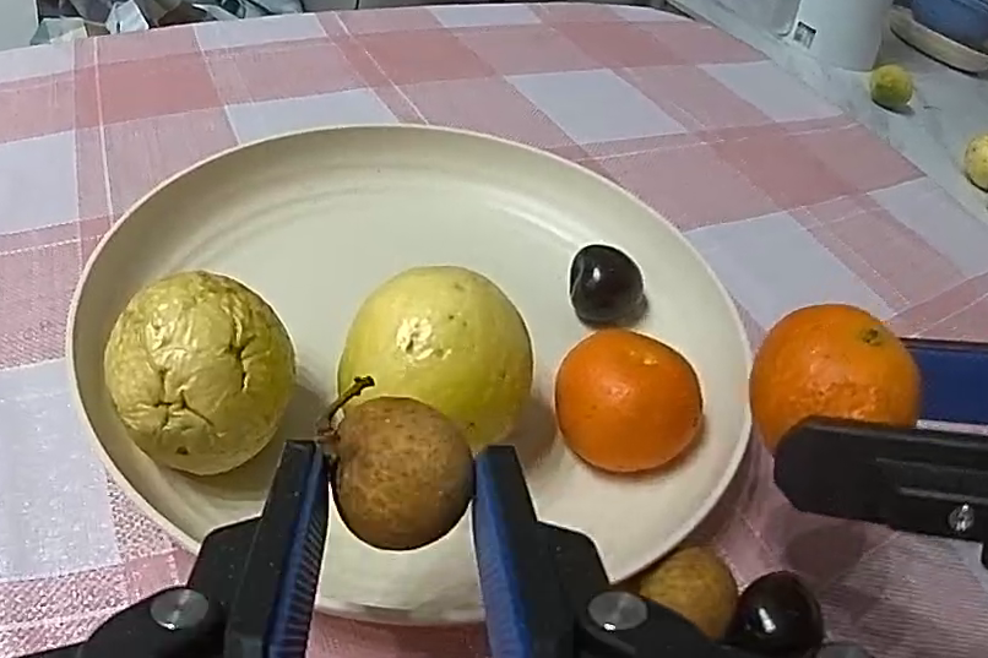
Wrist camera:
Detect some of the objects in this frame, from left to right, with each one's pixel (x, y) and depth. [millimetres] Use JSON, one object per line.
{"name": "cream plate", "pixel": [314, 221], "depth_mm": 268}
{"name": "dark cherry", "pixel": [604, 282], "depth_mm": 233}

